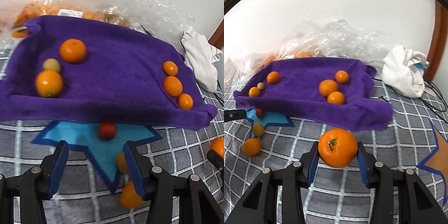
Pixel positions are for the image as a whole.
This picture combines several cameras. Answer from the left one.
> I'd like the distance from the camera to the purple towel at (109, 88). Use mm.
Roughly 199 mm.
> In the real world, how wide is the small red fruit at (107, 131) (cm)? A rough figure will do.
Best guess: 2 cm.
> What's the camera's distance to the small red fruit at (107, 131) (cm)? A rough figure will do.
The camera is 15 cm from the small red fruit at (107, 131).
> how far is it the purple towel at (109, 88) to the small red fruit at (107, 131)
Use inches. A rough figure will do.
About 3 in.
